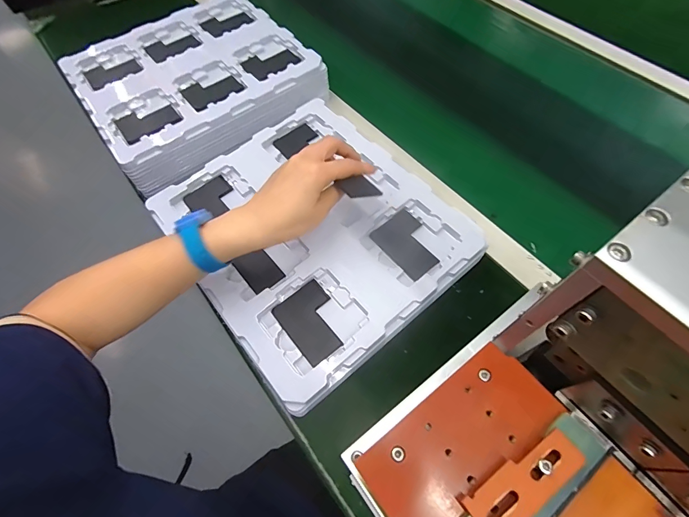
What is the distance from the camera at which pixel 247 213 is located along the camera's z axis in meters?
0.330

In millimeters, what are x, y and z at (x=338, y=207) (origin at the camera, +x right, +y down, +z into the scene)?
(-8, -60, 420)

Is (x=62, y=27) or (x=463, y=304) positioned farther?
(x=62, y=27)

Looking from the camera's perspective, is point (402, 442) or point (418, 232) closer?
point (402, 442)

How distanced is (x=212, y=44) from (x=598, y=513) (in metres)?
0.698

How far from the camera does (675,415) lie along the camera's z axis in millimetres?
180

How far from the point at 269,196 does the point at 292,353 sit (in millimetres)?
154

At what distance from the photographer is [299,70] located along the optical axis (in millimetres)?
519

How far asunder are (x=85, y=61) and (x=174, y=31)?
143 mm

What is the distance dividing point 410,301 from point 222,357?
1.158ft

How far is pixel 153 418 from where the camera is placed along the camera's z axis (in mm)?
527

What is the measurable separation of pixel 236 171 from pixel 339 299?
0.224m

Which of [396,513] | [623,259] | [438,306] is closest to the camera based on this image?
[623,259]

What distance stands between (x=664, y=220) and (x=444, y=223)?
24.8 centimetres

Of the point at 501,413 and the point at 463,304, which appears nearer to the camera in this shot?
the point at 501,413

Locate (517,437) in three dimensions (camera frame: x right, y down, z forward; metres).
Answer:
(0.120, 0.123, 0.247)

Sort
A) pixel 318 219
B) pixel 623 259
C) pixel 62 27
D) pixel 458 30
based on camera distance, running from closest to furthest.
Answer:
pixel 623 259 < pixel 318 219 < pixel 62 27 < pixel 458 30

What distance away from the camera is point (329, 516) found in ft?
1.462

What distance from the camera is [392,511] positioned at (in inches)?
9.26

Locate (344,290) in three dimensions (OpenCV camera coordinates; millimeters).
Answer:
(0, 34, 381)

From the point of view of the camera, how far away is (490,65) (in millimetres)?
1006

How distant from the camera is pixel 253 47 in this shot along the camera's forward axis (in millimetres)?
556

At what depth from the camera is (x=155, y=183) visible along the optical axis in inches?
19.14
